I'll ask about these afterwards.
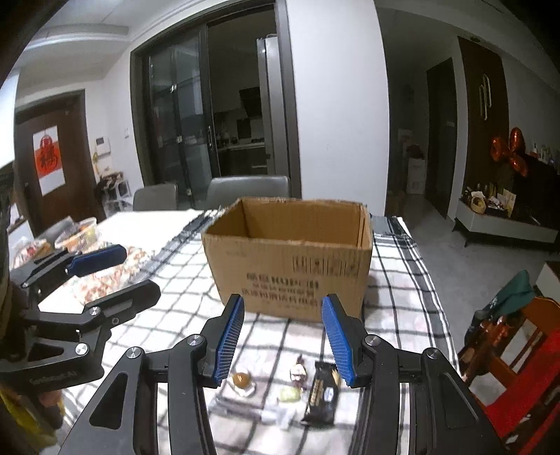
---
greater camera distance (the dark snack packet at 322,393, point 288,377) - Point 288,377.
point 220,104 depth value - 3185 millimetres.
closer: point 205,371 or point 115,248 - Point 205,371.
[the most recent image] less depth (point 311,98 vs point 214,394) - Point 214,394.
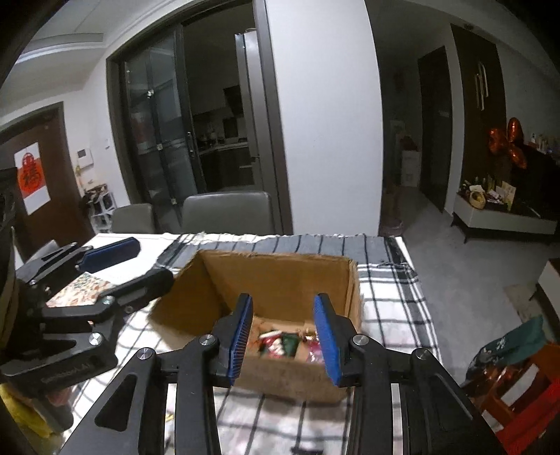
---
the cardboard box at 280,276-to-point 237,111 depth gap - 2838 millimetres.
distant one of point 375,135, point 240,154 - Point 240,154.
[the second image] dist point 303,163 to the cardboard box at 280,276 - 1091 millimetres.
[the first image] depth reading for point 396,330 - 288 millimetres.
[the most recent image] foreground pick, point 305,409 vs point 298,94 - Point 305,409.
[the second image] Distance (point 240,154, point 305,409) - 3472 millimetres.
